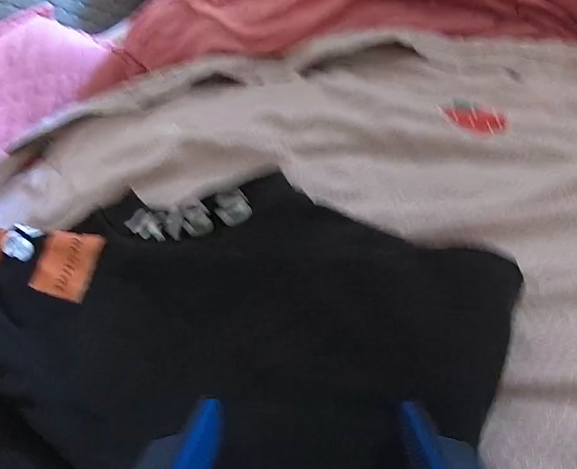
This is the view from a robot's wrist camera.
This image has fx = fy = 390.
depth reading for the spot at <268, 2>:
45.3cm.
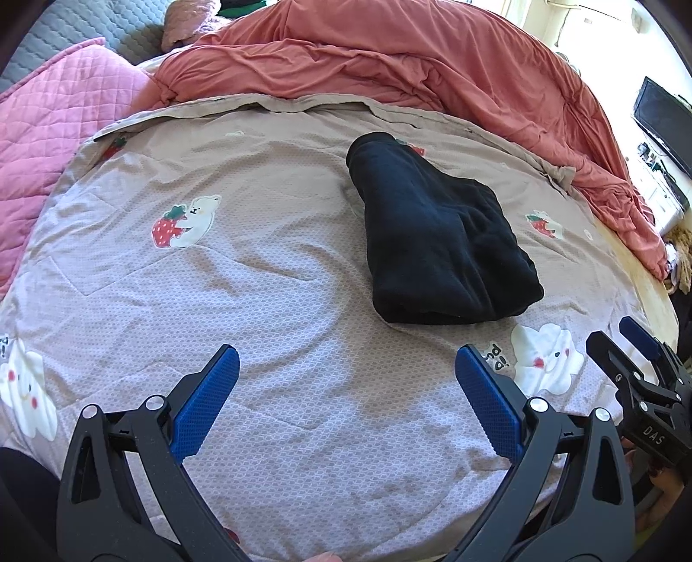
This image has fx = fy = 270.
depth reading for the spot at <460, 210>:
26.3cm.
